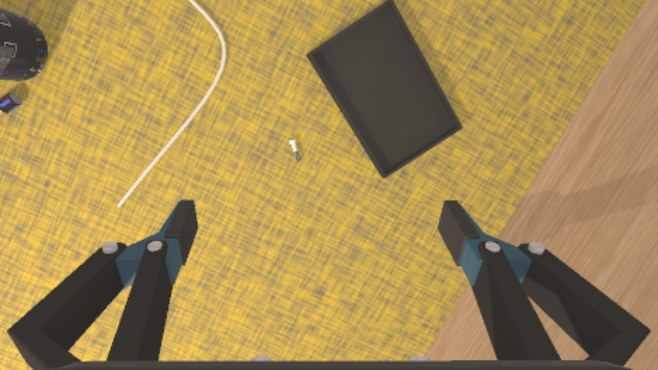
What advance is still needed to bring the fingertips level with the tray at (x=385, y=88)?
10.5 in.

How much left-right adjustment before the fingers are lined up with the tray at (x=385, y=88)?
Right: 3.5 in.

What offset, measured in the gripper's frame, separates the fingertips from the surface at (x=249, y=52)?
Left: 2.3 in; up: 0.2 in; forward: 10.8 in.

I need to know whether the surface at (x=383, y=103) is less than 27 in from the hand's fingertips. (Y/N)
Y.

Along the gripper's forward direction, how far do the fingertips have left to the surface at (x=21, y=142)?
8.9 in.

